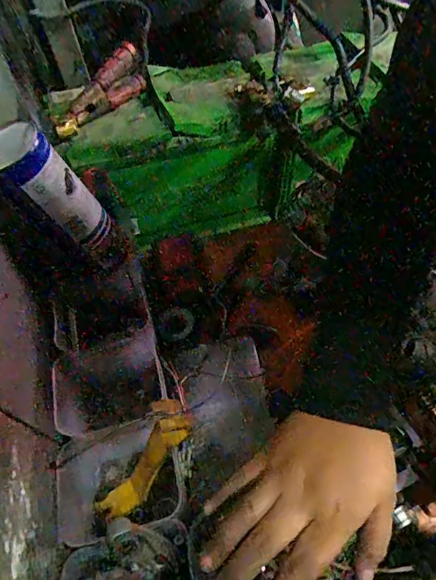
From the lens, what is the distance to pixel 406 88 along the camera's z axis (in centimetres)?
51.8

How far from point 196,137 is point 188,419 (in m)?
0.348

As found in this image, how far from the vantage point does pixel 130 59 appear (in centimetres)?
53.1

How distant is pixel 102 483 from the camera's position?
1.426 ft

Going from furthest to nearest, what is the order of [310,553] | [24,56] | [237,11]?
[237,11] → [24,56] → [310,553]

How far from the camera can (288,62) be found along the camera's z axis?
0.608 m

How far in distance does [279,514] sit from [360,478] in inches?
2.25

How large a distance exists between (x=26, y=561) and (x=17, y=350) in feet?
0.578

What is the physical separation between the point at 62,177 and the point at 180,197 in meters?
0.196

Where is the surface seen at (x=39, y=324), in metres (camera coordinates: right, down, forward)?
(-0.177, 0.035, 0.417)

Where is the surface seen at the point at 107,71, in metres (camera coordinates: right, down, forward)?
(-0.138, -0.273, 0.523)

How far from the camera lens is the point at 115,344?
1.496 feet

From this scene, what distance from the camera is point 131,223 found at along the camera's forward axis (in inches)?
20.81

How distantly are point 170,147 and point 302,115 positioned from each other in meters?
0.177

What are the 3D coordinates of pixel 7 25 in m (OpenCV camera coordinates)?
(-0.193, -0.243, 0.385)

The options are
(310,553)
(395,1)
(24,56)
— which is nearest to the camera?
(310,553)

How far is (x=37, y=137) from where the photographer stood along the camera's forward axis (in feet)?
1.227

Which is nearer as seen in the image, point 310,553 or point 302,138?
point 310,553

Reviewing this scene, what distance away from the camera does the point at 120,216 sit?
0.529m

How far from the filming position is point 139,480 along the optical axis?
1.405 feet

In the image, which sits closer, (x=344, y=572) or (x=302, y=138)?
(x=344, y=572)

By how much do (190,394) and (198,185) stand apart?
28.0cm

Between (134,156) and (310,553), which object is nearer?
(310,553)
